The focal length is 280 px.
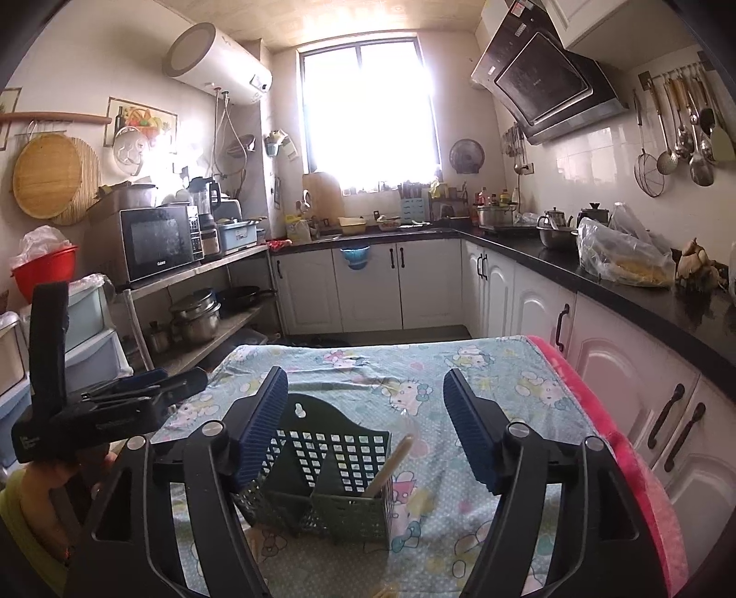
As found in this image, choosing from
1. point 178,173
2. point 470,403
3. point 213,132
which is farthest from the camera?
point 213,132

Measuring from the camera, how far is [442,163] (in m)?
2.04

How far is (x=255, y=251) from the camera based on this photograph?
5.379 feet

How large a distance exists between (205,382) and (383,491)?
16.2 cm

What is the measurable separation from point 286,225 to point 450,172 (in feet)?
4.64

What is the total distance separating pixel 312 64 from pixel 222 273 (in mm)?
2165

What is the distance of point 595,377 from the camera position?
17.39 inches

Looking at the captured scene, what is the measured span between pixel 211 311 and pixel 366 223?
1.32m

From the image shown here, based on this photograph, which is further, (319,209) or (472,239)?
(319,209)

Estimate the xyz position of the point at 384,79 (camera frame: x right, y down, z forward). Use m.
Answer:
(0.173, -2.008, 1.955)

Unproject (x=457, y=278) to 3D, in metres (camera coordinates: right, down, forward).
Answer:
(0.597, -0.158, 1.767)

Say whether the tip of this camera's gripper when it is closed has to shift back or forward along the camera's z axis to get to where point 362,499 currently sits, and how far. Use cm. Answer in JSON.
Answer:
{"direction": "forward", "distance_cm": 5.9}

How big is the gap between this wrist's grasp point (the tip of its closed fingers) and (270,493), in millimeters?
182

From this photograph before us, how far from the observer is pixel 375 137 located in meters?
2.13

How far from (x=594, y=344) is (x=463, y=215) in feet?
5.75

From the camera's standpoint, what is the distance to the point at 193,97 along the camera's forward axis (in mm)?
1296

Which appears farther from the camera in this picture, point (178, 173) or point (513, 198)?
point (513, 198)

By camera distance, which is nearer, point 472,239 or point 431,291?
point 472,239

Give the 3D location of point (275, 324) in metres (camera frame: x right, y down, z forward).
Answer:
(-0.634, 0.160, 1.926)

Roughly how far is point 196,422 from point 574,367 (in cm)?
83.9

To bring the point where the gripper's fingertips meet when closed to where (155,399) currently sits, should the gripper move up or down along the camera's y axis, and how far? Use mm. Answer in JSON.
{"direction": "down", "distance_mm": 21}

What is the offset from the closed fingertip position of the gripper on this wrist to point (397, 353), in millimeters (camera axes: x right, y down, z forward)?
(72, 80, 513)

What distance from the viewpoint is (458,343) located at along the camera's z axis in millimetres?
642

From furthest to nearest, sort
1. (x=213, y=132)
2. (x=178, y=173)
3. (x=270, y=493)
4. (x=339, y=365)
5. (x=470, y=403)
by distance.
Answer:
1. (x=213, y=132)
2. (x=178, y=173)
3. (x=339, y=365)
4. (x=270, y=493)
5. (x=470, y=403)

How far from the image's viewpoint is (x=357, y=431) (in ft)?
0.83

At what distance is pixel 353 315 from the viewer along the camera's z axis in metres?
1.92

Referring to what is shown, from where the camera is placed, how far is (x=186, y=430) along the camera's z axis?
0.41m
